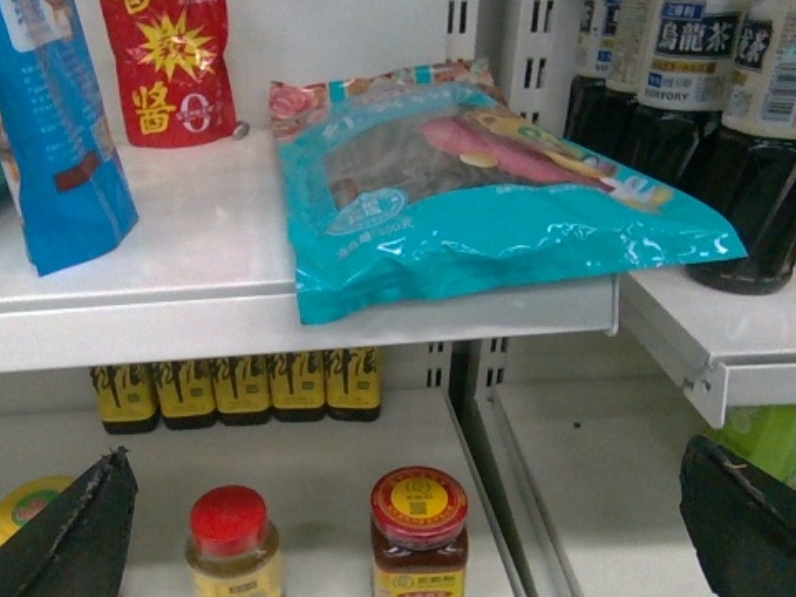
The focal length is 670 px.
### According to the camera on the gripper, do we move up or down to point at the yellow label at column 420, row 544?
down

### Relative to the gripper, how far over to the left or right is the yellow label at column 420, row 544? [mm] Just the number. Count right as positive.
+48

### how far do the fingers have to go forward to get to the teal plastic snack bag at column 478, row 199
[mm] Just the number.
228

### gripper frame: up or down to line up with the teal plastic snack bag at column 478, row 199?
down

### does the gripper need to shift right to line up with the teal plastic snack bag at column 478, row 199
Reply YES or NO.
YES

